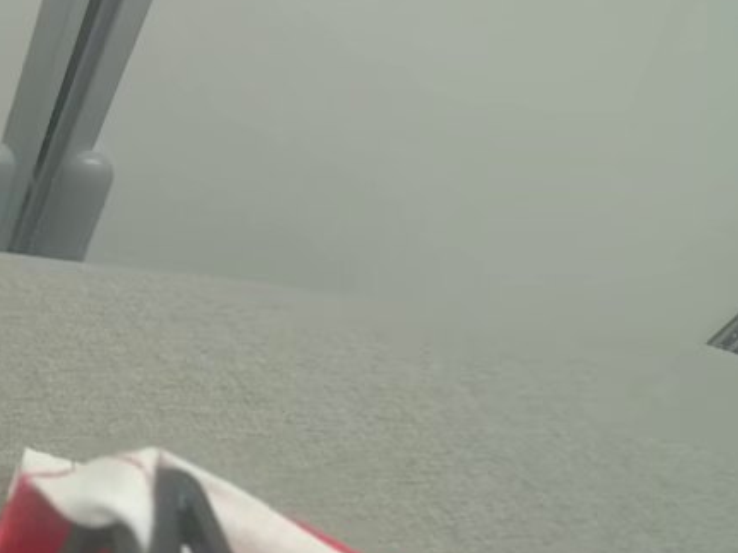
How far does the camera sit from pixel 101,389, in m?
0.233 metres
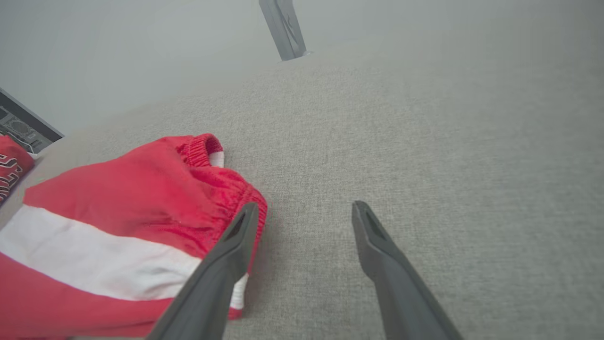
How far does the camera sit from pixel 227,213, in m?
0.117 metres
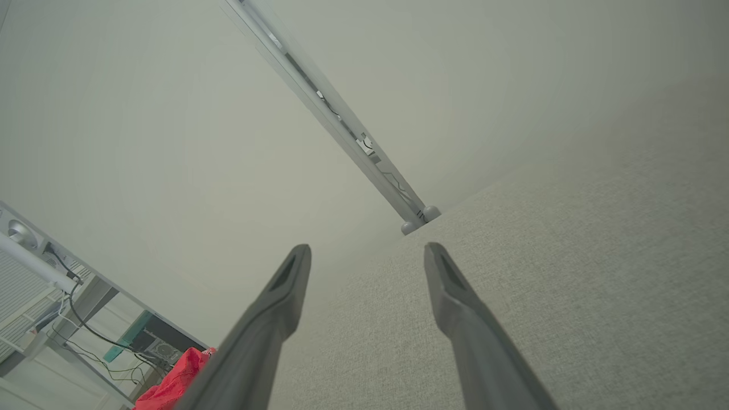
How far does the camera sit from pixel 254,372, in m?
0.061 metres
